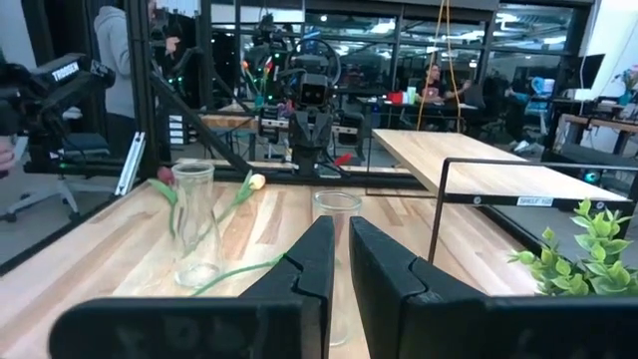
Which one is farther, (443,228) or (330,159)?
(330,159)

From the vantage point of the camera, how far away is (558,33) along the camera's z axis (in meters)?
4.35

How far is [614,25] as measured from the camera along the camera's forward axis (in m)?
4.11

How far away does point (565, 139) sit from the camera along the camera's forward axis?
3.13m

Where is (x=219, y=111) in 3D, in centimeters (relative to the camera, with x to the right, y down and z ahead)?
(-58.2, -38.9, 193.5)

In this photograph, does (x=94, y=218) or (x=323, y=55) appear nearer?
(x=94, y=218)

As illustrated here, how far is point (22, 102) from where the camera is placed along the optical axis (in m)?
0.64

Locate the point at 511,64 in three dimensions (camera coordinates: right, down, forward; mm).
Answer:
(2721, -1562, 4479)

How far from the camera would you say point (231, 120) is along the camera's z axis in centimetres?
169.3

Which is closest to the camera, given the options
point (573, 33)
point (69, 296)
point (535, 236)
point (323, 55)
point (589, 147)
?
point (69, 296)

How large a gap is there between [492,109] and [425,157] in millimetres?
4203

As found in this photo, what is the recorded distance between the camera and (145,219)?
0.54m

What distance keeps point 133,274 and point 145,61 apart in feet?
1.52

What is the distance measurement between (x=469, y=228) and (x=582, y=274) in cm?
38.7

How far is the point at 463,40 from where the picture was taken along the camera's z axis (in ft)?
14.67

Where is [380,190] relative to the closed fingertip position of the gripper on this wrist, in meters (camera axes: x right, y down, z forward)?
(0.138, 0.016, 0.653)

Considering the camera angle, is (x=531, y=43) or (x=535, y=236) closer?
(x=535, y=236)

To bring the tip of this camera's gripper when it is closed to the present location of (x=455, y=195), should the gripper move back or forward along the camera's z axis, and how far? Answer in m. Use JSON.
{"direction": "forward", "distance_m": 0.211}

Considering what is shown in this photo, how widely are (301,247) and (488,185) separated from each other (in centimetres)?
31.9

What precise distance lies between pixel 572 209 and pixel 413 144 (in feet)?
0.87

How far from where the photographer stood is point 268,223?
55.9 centimetres

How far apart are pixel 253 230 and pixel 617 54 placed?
18.290ft

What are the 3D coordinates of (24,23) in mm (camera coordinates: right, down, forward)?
(-2963, -1545, 3248)

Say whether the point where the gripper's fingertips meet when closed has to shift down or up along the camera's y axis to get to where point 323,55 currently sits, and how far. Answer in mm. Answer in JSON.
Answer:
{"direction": "up", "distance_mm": 251}

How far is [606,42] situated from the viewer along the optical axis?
416.1 cm

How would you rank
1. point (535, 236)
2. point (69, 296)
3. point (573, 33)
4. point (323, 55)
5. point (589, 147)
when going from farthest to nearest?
point (573, 33), point (589, 147), point (323, 55), point (535, 236), point (69, 296)

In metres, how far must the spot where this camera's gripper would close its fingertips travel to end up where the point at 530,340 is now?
0.08
